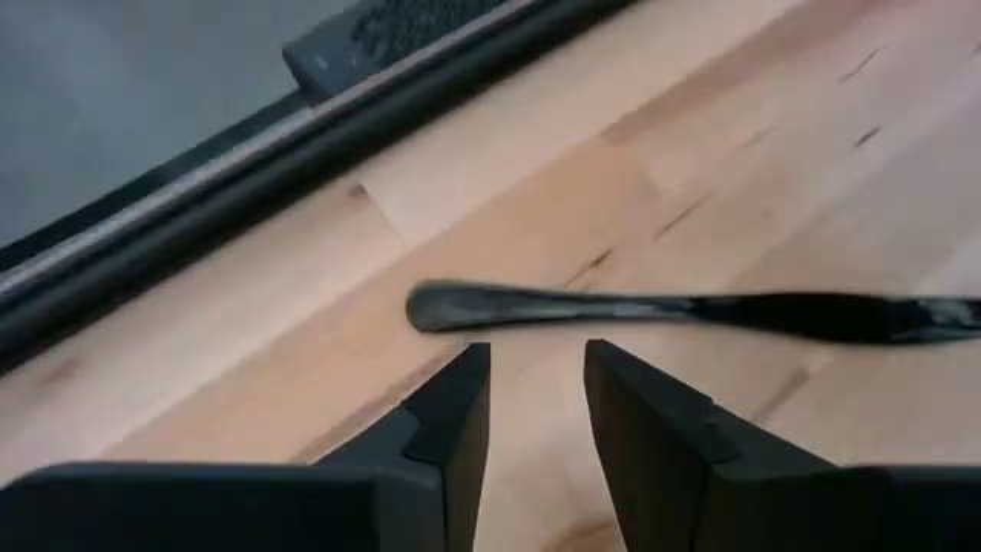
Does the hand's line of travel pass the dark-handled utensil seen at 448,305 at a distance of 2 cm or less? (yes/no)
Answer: no
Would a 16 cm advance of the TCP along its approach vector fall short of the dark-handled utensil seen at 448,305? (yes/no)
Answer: no
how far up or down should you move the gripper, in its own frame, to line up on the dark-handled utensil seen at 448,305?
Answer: 2.1 cm down
